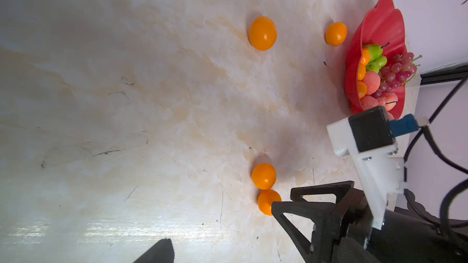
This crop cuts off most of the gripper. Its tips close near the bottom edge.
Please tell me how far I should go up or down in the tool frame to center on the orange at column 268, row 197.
69 mm down
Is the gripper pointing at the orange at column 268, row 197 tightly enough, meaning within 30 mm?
no
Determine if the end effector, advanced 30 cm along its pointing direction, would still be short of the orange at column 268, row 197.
no
